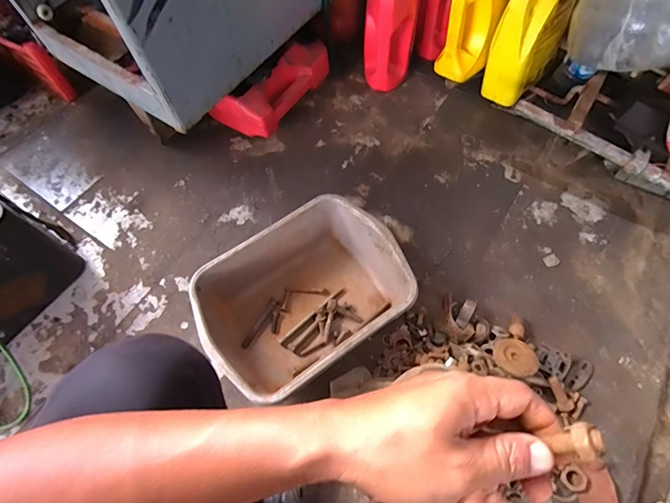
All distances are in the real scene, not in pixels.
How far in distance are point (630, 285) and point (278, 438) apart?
2.515ft

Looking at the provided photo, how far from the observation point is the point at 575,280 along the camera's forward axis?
0.734 metres

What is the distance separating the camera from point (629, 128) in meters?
0.717

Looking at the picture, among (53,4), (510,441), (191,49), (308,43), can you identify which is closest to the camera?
(510,441)

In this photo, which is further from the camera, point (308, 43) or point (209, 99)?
point (308, 43)

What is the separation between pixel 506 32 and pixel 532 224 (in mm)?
380

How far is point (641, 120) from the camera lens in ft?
2.301

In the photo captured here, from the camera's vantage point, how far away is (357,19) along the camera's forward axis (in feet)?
3.036

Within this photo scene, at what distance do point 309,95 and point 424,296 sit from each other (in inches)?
22.24

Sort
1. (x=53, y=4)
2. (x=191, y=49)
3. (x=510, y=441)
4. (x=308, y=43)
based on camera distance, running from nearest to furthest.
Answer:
(x=510, y=441), (x=191, y=49), (x=53, y=4), (x=308, y=43)

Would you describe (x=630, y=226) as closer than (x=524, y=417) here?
No

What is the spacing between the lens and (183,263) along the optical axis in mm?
789

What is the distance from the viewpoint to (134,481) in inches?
8.34

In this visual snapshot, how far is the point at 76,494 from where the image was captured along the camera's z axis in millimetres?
208

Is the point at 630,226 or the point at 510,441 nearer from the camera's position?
the point at 510,441

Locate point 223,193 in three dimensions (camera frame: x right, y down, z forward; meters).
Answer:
(-0.243, -0.128, 0.856)

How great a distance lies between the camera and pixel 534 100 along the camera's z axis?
90.1cm

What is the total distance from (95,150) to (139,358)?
813mm

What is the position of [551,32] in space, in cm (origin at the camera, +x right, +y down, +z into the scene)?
(43.6, -44.1, 78.8)

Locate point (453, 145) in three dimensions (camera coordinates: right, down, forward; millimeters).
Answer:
(266, -240, 883)

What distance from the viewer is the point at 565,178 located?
82.7 centimetres

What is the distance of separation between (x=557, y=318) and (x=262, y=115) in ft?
2.276

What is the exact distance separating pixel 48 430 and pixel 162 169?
757 millimetres
